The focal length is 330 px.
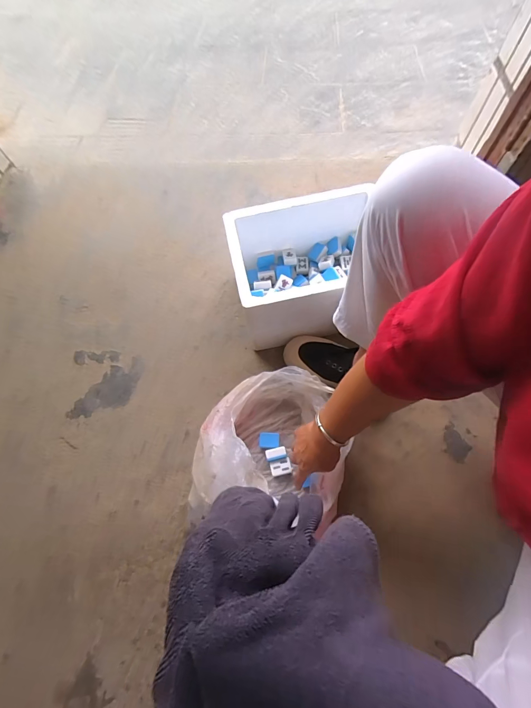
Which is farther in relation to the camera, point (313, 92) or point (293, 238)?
point (313, 92)

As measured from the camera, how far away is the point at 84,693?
532 millimetres

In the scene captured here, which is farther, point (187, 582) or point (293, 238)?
point (293, 238)

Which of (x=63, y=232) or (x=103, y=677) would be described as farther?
(x=63, y=232)

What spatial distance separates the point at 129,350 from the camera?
2.525ft

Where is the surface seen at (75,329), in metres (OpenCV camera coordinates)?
(-0.460, -0.059, 0.791)

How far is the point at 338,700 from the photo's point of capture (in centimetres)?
10.5

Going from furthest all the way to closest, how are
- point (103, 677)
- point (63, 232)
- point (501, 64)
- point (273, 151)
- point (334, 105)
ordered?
1. point (334, 105)
2. point (273, 151)
3. point (63, 232)
4. point (501, 64)
5. point (103, 677)

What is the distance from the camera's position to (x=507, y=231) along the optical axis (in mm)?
215

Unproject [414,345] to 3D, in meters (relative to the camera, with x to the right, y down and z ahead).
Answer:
(0.133, -0.008, 0.292)

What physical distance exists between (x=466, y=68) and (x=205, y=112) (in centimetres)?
94.6

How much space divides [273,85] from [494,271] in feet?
4.34

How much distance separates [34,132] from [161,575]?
1.40 metres

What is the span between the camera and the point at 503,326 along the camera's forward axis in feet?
0.72

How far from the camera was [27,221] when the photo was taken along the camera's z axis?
907mm

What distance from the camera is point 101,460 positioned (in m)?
0.67

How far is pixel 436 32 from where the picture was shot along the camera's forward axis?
1.32 m

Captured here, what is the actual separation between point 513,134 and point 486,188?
1.625ft

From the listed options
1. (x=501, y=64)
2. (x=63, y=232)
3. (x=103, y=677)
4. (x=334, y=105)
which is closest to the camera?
(x=103, y=677)

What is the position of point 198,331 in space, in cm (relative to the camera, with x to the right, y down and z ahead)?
(-16.1, -5.5, 78.4)

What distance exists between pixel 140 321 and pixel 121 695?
0.69m

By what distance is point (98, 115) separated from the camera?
1.21 m

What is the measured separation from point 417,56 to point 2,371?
1734 mm
